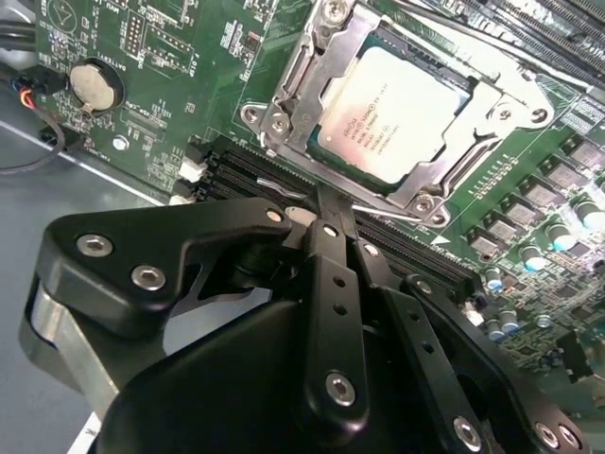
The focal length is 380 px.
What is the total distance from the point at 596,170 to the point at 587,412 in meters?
0.125

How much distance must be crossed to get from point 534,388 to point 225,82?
146mm

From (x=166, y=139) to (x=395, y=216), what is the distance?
0.112 m

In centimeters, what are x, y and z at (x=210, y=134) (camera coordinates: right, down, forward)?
(-4.1, -4.0, 16.9)

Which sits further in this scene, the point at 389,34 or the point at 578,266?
the point at 578,266

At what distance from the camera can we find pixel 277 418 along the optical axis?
0.062 metres

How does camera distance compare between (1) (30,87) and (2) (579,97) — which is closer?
(2) (579,97)

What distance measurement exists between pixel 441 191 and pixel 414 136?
0.029 metres

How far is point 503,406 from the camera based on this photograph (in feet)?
0.288

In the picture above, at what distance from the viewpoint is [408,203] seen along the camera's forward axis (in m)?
0.162

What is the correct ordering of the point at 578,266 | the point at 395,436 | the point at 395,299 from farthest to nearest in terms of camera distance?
the point at 578,266, the point at 395,299, the point at 395,436

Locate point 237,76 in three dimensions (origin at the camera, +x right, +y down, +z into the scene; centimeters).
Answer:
(-2.5, -5.9, 15.0)

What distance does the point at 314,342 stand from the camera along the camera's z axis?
2.79 inches

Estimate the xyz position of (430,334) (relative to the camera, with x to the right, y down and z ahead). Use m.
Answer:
(0.032, 0.027, 0.091)

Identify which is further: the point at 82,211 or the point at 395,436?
the point at 82,211

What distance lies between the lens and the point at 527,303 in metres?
0.189

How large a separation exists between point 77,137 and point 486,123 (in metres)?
0.183

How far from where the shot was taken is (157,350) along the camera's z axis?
71 mm

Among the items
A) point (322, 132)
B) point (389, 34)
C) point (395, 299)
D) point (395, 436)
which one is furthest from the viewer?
point (322, 132)

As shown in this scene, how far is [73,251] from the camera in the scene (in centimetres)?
6.8

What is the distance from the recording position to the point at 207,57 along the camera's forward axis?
148 mm

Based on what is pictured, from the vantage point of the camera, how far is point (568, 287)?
6.98 inches

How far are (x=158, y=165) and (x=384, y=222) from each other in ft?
0.374
